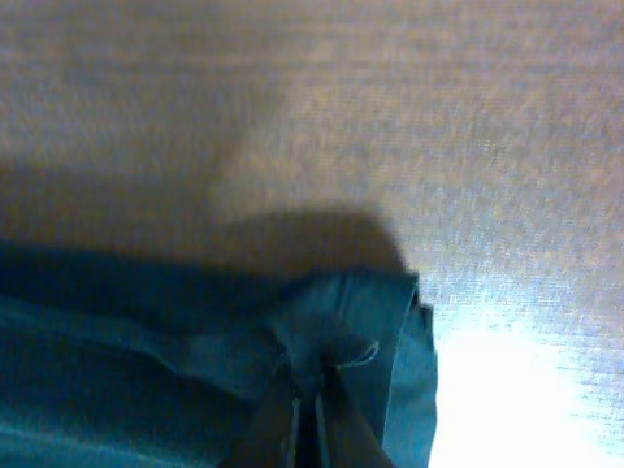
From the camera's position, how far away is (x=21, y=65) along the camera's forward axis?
16.8 cm

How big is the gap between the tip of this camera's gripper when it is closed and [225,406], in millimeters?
90

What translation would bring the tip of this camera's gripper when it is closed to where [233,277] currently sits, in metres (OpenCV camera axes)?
(-0.031, -0.017, 0.079)

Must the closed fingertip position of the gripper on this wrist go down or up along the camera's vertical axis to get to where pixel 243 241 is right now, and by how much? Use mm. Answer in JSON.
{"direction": "up", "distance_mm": 32}

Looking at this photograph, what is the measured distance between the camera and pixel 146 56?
165 mm

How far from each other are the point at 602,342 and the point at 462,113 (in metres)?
0.109

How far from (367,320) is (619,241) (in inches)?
4.09

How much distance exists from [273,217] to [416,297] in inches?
2.60

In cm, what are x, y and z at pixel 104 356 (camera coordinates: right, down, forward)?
(-8.6, 5.1, 17.4)

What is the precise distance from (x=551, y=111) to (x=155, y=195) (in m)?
0.159

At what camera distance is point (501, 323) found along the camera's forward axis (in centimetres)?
17.2

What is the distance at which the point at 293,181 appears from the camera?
16.9 centimetres

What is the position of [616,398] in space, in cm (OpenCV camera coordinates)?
(12.5, 6.8, 17.4)

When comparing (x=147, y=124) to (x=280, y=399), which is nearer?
(x=280, y=399)

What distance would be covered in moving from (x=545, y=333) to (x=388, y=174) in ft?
0.298

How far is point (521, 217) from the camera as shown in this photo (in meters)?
0.166

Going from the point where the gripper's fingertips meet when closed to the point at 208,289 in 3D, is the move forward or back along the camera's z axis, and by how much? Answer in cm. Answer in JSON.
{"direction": "forward", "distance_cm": 7.9}

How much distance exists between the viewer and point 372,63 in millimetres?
162

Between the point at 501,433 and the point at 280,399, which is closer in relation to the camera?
the point at 280,399

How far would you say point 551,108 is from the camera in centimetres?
16.1

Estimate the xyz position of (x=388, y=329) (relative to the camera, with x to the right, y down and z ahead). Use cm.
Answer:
(2.9, 3.7, 16.3)

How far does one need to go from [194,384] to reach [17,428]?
7.4 cm

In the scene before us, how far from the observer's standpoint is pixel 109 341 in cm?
17.4

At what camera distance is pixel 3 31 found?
16.6cm

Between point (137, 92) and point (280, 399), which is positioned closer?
point (280, 399)
